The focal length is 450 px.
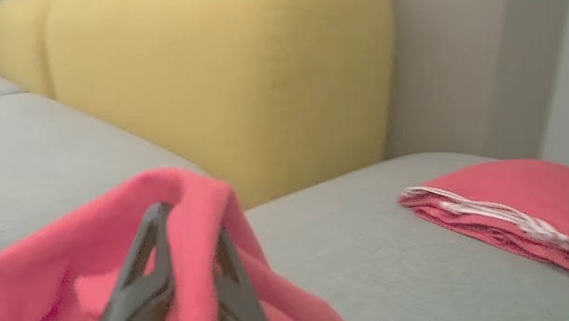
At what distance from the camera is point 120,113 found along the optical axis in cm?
108.7

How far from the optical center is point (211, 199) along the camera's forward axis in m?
0.096

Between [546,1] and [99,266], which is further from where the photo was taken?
[546,1]

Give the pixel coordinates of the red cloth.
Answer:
[179,306]

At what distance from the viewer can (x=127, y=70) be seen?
100.4 cm

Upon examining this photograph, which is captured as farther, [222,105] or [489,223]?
[222,105]

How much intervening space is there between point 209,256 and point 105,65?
113.6 centimetres

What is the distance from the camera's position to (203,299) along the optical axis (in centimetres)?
7.3

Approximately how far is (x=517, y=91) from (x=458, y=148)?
12.6 centimetres

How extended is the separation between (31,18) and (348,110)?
4.253 ft

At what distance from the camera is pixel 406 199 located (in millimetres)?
542

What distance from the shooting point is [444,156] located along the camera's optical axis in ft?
2.558

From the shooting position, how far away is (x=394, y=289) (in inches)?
15.36

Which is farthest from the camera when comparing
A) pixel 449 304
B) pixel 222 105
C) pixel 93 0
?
pixel 93 0

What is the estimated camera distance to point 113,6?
1011 mm

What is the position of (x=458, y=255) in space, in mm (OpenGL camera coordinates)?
(153, -87, -446)

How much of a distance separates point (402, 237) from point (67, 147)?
0.633m

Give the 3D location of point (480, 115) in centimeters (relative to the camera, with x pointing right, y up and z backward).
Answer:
(31.3, 7.2, -82.6)
